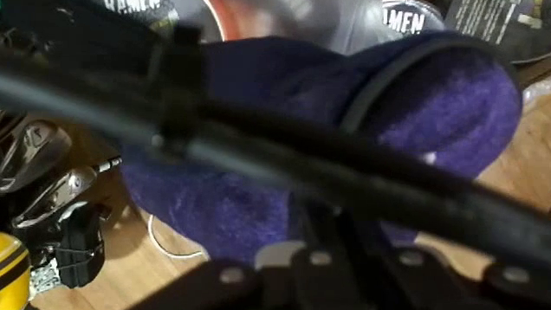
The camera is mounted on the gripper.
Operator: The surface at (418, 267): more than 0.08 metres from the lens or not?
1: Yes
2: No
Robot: 1
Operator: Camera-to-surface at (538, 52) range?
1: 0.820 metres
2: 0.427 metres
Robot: 2
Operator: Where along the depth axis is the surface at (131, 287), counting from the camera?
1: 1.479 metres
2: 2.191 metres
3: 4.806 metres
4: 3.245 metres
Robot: 1
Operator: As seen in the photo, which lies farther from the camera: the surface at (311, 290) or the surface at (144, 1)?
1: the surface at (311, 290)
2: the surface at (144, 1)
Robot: 2
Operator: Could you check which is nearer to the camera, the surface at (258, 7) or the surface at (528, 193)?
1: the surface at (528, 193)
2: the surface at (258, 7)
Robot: 2
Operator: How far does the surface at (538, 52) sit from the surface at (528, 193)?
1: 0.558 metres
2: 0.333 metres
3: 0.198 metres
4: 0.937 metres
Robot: 4
